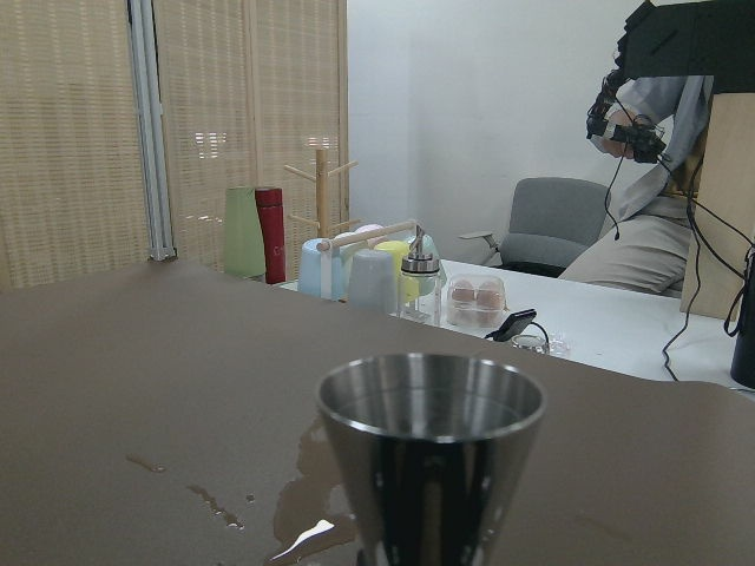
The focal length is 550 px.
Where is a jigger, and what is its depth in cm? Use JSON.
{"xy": [420, 488], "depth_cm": 19.8}
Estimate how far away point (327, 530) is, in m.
0.327
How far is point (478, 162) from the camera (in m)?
2.543
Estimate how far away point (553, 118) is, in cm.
232.8
